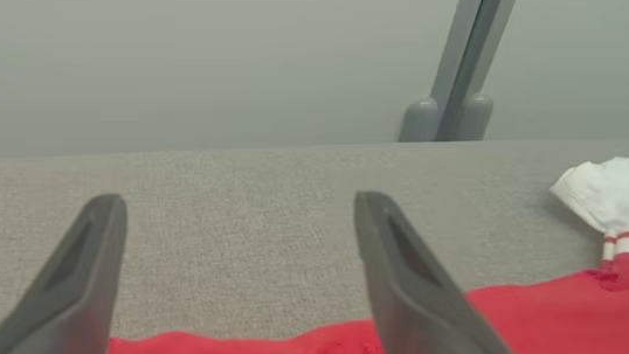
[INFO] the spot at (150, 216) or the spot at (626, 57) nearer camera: the spot at (150, 216)
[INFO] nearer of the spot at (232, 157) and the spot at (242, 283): the spot at (242, 283)
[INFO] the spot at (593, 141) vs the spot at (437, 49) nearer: the spot at (593, 141)
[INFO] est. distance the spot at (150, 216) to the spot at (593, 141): 33.6cm
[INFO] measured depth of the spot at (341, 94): 66.8cm
